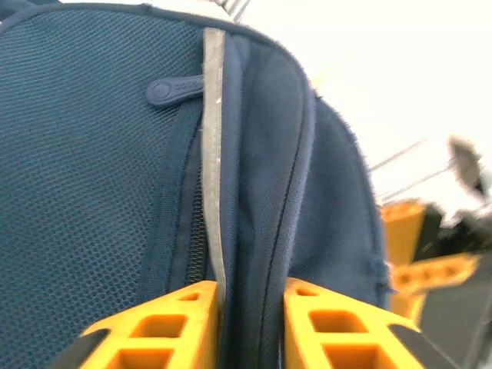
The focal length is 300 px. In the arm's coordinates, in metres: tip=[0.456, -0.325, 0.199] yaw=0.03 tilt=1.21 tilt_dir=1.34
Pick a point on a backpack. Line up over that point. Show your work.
Backpack: pixel (131, 181)
Spot straight below the gripper: (249, 296)
Gap right in the image ≈ -0.039 m
Gap up in the image ≈ 0.050 m
Image right, in the arm's axes = (cos(yaw), sin(yaw)) = (cos(0.03), sin(0.03)) = (1.000, 0.030)
Image up, in the arm's axes = (-sin(yaw), cos(yaw)) = (-0.030, 1.000)
Move = gap right × image right + gap up × image up = -0.039 × (1.000, 0.030) + 0.050 × (-0.030, 1.000) = (-0.041, 0.049) m
Target = tip + move = (0.456, -0.325) + (-0.041, 0.049) = (0.415, -0.276) m
Length of the move = √((-0.041)² + 0.049²) = 0.064 m
Lined up already (within 0.02 m)? 0.064 ≥ 0.02, so no
